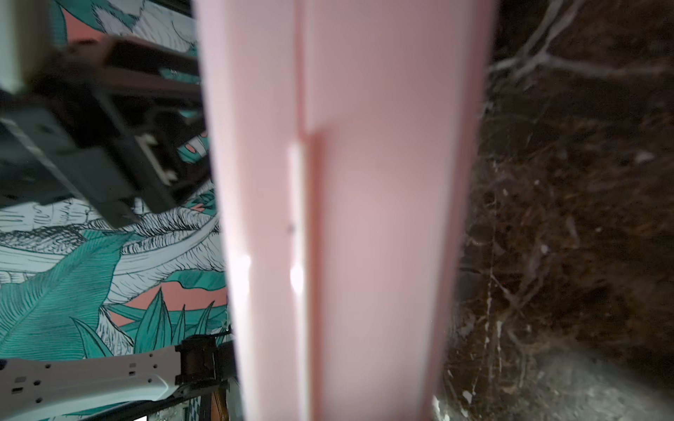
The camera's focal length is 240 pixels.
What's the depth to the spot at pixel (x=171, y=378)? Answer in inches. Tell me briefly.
Roughly 14.5 in.
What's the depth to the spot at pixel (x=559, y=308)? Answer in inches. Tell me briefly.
Roughly 4.2 in.
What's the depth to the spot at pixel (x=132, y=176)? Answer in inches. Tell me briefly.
Roughly 4.7 in.
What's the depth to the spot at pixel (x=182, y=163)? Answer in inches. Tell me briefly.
Roughly 5.2 in.
